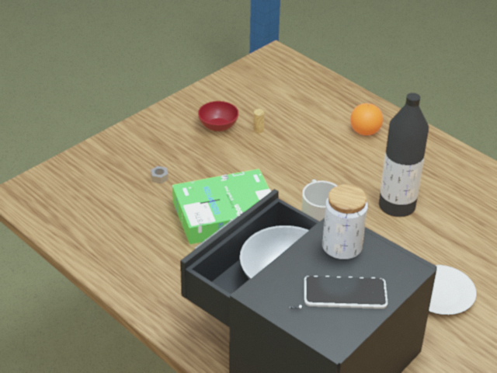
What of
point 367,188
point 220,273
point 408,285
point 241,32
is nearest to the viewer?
point 408,285

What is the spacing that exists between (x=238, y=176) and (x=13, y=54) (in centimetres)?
234.8

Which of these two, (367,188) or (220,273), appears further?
(367,188)

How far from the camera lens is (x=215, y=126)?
2.569 metres

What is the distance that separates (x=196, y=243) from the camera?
229.3 centimetres

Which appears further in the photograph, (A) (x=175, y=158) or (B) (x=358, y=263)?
(A) (x=175, y=158)

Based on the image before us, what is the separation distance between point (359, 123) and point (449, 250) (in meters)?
0.444

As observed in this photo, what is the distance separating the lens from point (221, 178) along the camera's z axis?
7.836 feet

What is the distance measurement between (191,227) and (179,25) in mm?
2540

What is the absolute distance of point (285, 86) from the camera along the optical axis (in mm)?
2773

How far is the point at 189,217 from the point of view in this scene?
7.489ft

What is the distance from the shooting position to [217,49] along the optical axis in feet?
14.778

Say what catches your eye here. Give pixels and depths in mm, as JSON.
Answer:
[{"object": "phone", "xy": [345, 292], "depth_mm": 1848}, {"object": "jar", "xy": [345, 221], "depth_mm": 1858}]

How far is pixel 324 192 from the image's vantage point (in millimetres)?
2342

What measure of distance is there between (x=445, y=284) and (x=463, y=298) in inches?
2.21

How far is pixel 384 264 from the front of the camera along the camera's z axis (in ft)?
6.290

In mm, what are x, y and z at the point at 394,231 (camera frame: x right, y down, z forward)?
(333, 104, 2335)

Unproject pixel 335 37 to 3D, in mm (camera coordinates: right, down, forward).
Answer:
(390, -670, 4597)
